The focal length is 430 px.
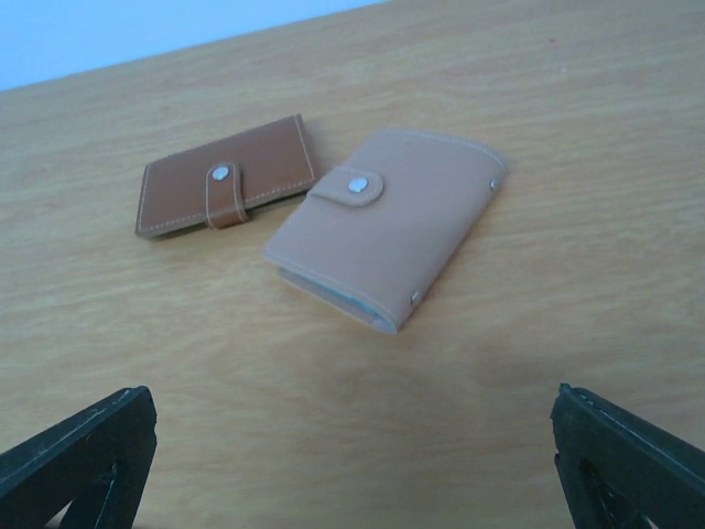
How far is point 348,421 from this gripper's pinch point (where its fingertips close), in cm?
7.0

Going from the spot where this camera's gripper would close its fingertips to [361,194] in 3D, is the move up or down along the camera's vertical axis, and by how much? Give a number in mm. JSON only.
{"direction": "up", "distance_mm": 66}

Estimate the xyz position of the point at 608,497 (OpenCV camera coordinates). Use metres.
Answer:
(0.048, 0.044, 0.079)

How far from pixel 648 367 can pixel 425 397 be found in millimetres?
79

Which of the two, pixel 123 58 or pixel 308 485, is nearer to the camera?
pixel 308 485

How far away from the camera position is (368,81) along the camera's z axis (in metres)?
0.318

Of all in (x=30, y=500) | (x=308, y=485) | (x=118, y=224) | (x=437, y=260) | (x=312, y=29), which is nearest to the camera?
(x=30, y=500)

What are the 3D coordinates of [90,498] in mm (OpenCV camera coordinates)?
(-49, 45, 80)

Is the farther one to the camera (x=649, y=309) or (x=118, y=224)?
(x=118, y=224)

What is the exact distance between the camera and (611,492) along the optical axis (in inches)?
3.14

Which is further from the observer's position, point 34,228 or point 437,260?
point 34,228

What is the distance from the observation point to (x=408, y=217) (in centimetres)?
19.5

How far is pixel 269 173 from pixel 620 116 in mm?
197

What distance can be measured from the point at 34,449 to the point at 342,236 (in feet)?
0.473

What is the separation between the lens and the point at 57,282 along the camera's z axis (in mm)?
247

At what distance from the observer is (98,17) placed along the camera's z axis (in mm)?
415

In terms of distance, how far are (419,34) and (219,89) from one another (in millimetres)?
170

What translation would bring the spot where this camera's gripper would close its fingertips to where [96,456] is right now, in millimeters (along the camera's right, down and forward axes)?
(-45, 0, -20)

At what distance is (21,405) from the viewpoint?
196 millimetres

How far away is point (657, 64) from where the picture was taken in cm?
26.1

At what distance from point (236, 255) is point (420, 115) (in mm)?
147

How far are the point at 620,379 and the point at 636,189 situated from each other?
100 mm

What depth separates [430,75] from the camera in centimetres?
30.6

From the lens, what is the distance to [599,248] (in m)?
0.186

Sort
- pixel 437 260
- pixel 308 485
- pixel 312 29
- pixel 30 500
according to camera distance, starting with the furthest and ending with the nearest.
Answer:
pixel 312 29 → pixel 437 260 → pixel 308 485 → pixel 30 500

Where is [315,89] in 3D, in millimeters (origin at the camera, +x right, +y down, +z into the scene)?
(-26, -129, 326)

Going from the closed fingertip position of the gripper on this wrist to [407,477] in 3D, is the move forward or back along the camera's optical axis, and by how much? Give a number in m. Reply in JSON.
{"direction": "forward", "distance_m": 0.049}
